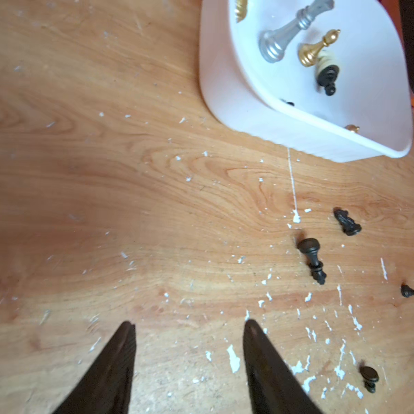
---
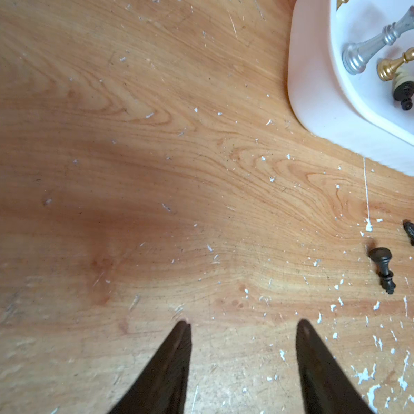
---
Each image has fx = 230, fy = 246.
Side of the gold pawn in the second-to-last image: right.
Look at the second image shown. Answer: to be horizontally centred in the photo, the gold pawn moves left.
